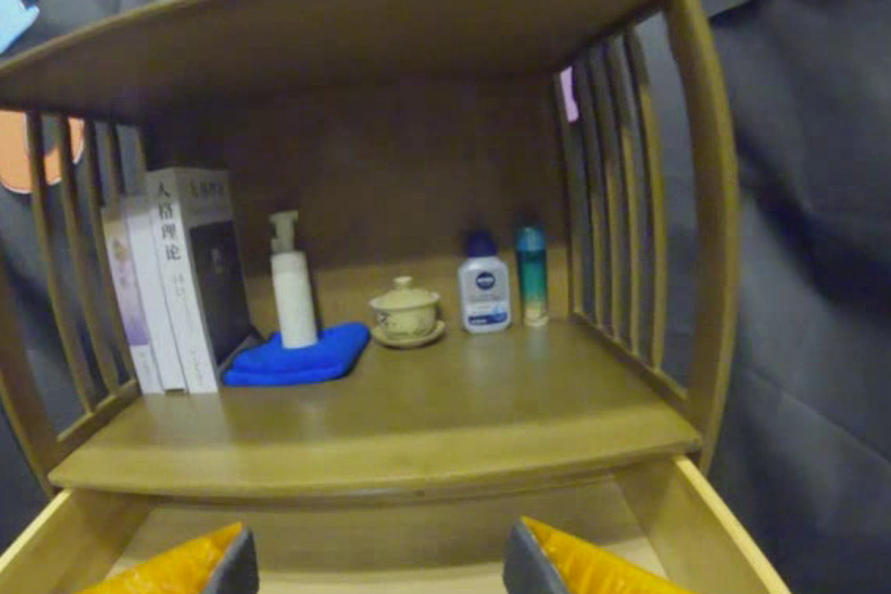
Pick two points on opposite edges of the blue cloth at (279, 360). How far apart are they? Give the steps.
Actual size ≈ 15.3 cm
Edges: (228, 369), (363, 347)
Size in pixels = √((363 − 228)² + (369 − 347)²) = 137 px
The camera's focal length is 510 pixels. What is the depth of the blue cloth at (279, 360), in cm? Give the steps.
Distance from the camera = focal length × actual size ÷ size in pixels = 510 × 15.3 ÷ 137 = 57.0 cm
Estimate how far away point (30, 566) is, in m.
0.271
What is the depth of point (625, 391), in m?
0.404
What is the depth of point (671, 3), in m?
0.227
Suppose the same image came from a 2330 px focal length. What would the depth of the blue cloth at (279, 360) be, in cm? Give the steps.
Distance from the camera = focal length × actual size ÷ size in pixels = 2330 × 15.3 ÷ 137 = 260.2 cm
